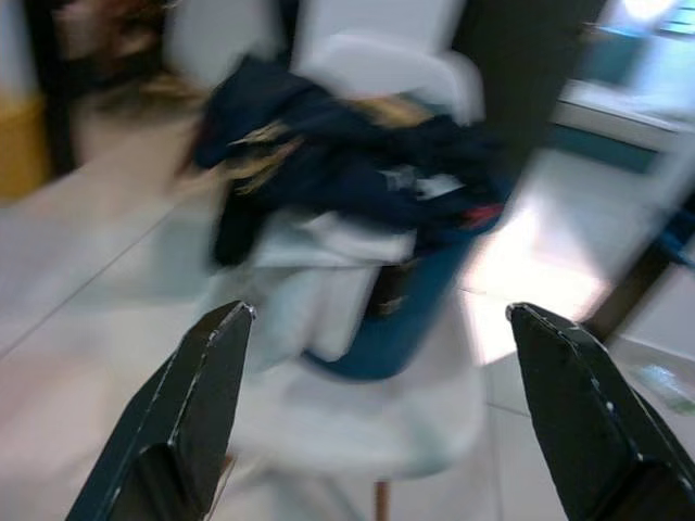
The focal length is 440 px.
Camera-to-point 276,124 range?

0.424 meters

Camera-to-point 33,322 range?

1.060 meters

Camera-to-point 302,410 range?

0.561 meters

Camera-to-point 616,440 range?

0.069 meters

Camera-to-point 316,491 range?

0.889 meters

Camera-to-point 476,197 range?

0.461 meters

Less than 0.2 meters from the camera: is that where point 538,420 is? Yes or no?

yes

